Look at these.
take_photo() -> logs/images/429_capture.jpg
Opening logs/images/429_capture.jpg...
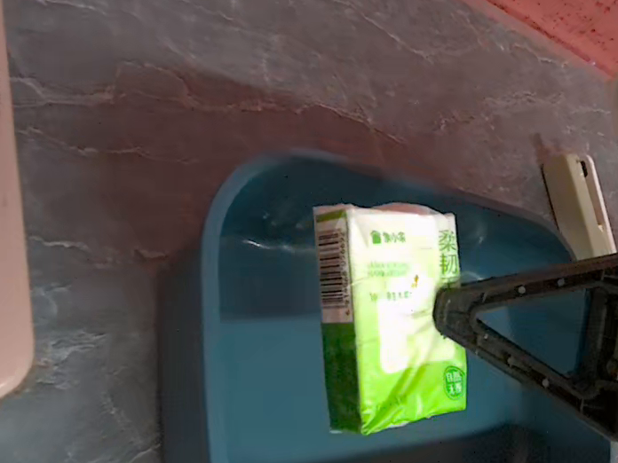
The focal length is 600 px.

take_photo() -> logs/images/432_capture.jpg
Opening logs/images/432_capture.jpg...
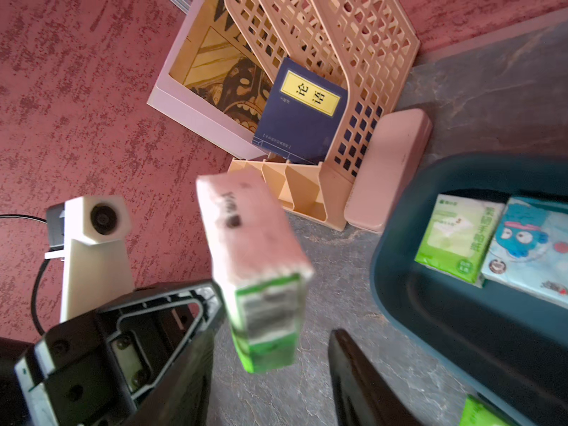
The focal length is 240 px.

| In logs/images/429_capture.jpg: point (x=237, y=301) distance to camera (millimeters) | 281 |
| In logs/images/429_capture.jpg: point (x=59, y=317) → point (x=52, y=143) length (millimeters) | 63 |
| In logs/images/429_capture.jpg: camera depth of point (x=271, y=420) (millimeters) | 269 |
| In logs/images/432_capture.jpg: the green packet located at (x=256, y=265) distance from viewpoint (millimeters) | 70 |
